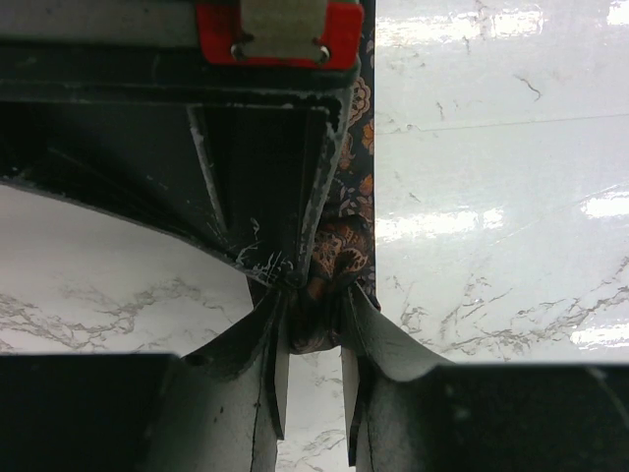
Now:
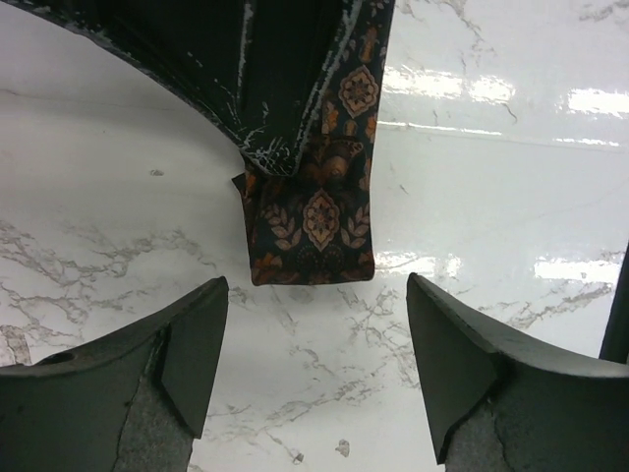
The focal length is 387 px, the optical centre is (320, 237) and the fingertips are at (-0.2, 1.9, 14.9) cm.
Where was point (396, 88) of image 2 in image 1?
[389, 85]
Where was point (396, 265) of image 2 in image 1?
[417, 282]
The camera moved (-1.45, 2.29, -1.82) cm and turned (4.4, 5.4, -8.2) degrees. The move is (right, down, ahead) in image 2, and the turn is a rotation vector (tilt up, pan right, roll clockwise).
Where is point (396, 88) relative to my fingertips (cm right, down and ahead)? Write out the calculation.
In image 1: (389, 85)
Lens distortion: small
Corrected for the turn = (389, 85) rotated by (-4.4, -5.4, 8.2) degrees = (369, 128)
Parallax in y = 128 - 88 = 40 px
Pixels from centre = 128 - 237 = -109 px
Depth = (focal length * move down - pixels from centre * move ahead) / parallax = (387 * 2.29 - (-109) * (-1.82)) / 40 = (886.23 - 198.38) / 40 = 687.85 / 40 = 17.2 cm
Right of the camera = (x - centre x) * depth / focal length = (396 - 320) * 17.2 / 387 = 3.4 cm
Down from the camera = (y - centre y) * depth / focal length = (88 - 237) * 17.2 / 387 = -6.6 cm
Offset = (right, down, depth) - fingertips = (3.4, -6.6, 17.2) - (-0.2, 1.9, 14.9) = (3.6, -8.5, 2.3) cm
Is that point where the fingertips would close? no
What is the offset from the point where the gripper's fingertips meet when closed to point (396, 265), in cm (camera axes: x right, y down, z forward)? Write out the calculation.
In image 1: (417, 282)
Lens distortion: small
Corrected for the turn = (417, 282) rotated by (-4.4, -5.4, 8.2) degrees = (371, 322)
Parallax in y = 322 - 265 = 57 px
Pixels from centre = 322 - 237 = 85 px
Depth = (focal length * move down - pixels from centre * move ahead) / parallax = (387 * 2.29 - 85 * (-1.82)) / 57 = (886.23 - (-154.7)) / 57 = 1040.93 / 57 = 18.3 cm
Right of the camera = (x - centre x) * depth / focal length = (396 - 320) * 18.3 / 387 = 3.6 cm
Down from the camera = (y - centre y) * depth / focal length = (265 - 237) * 18.3 / 387 = 1.3 cm
Offset = (right, down, depth) - fingertips = (3.6, 1.3, 18.3) - (-0.2, 1.9, 14.9) = (3.8, -0.6, 3.4) cm
Is that point where the fingertips would close? no
